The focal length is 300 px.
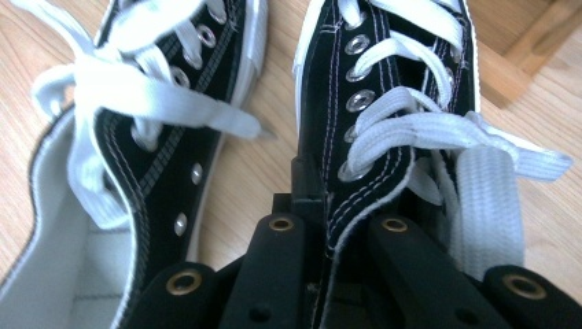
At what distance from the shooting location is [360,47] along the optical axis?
0.360 ft

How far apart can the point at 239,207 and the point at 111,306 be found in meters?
0.08

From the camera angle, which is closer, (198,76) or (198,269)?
(198,269)

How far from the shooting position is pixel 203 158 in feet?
0.44

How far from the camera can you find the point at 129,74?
8.6cm

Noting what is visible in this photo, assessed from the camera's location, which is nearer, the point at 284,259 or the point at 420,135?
the point at 284,259

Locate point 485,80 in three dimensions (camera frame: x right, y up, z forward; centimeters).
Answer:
(11.4, 4.9, 17.4)

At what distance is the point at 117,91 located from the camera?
85mm

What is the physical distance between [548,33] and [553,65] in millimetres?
19

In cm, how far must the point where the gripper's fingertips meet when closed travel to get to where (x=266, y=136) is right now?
7.1

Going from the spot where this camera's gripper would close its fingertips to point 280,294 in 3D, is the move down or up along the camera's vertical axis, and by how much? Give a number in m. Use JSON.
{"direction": "down", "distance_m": 0.016}

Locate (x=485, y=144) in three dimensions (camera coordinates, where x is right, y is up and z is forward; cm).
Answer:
(5.1, 0.5, 7.8)

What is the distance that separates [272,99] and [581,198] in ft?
0.59

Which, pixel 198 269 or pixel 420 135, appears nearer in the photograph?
pixel 198 269

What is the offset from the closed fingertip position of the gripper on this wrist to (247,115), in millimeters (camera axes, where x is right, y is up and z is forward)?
(-29, 30, 31)

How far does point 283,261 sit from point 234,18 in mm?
134

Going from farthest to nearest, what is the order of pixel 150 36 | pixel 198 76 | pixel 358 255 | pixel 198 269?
pixel 198 76
pixel 150 36
pixel 358 255
pixel 198 269

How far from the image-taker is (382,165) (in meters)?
0.09

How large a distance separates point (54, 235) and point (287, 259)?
110 mm

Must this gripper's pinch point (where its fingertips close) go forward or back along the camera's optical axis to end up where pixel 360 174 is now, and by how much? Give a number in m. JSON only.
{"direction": "back", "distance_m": 0.025}

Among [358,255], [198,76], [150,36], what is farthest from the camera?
[198,76]

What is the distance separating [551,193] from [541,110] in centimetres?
5.0

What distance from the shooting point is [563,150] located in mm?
166

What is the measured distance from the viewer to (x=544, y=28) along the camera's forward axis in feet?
0.59

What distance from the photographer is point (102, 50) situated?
0.10 m

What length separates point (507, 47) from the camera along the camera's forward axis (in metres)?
0.18

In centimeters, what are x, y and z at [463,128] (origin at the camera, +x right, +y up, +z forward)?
(4.7, 1.0, 8.0)
